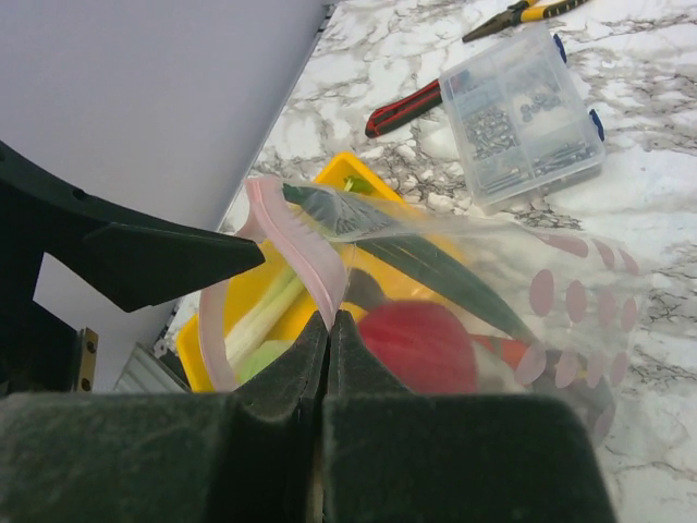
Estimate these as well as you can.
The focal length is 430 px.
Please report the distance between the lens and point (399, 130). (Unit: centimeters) Roughly 61.3 cm
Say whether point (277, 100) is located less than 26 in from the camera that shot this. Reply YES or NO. NO
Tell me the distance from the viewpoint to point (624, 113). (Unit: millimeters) Roughly 452 mm
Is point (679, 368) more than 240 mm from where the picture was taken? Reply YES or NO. YES
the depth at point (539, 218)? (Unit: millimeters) Roughly 464 mm
